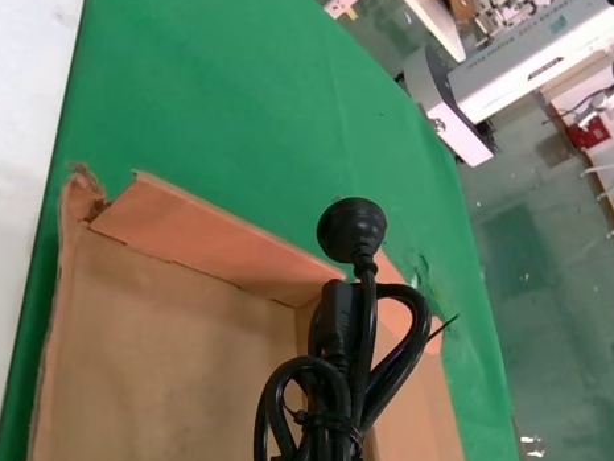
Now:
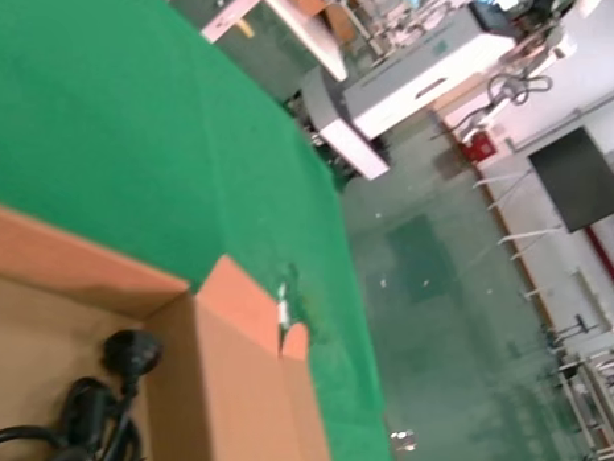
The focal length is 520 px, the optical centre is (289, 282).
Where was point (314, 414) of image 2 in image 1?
[449, 413]
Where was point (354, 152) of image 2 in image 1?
[458, 137]
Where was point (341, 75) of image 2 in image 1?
[459, 56]
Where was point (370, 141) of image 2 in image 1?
[474, 126]
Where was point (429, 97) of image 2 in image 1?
[543, 78]
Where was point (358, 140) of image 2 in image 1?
[463, 125]
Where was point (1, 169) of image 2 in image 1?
[172, 155]
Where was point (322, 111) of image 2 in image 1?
[427, 94]
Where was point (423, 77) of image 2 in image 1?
[538, 56]
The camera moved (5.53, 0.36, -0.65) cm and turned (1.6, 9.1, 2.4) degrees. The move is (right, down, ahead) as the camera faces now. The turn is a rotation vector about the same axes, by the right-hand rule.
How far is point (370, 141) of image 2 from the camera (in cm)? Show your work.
Match in image 1: (474, 126)
Lens distortion: small
Corrected for the turn = (474, 126) rotated by (-1.6, -9.1, -2.4) degrees = (378, 142)
Shift in x = 378 - 370 = 8 px, too small to triangulate
Depth ≈ 293.4 cm
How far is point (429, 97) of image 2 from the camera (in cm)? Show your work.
Match in image 1: (543, 78)
Lens distortion: small
Corrected for the turn = (543, 78) rotated by (-1.6, -9.1, -2.4) degrees = (438, 98)
Shift in x = 438 - 429 = 9 px, too small to triangulate
Depth ≈ 280.9 cm
